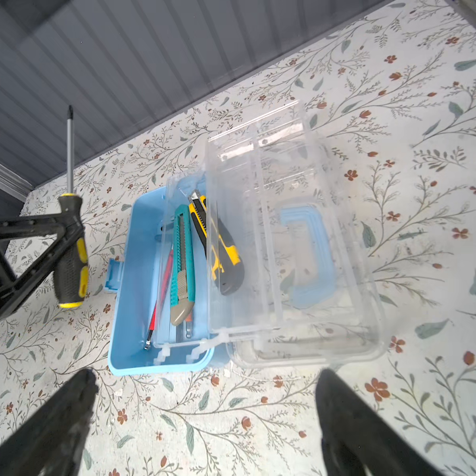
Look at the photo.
Compared with the black-and-yellow screwdriver at pixel 70,279, is the blue handle at pixel 323,256 further right or left in the photo? right
Thinking about the black-and-yellow screwdriver at pixel 70,279, would the blue handle at pixel 323,256 need to go farther away from the camera or closer to the camera to end up in the same spot? closer
